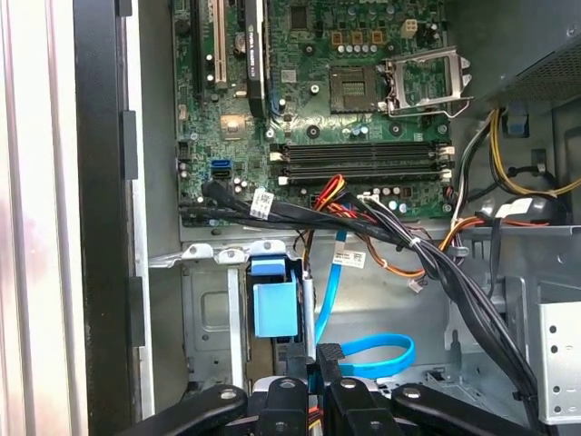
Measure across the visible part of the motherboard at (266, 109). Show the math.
Physical size ~ 22.7 cm
Endpoints: (176, 109), (433, 109)
Size in the image = 433 - 176 = 257 px
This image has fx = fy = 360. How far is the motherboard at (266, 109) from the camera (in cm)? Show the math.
Depth = focal length * physical size / size in the image = 360 * 22.7 / 257 = 31.8 cm
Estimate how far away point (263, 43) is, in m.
0.252
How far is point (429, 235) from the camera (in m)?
0.332
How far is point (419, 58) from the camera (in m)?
0.312
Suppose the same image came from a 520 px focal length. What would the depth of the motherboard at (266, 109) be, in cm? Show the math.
Depth = focal length * physical size / size in the image = 520 * 22.7 / 257 = 45.9 cm
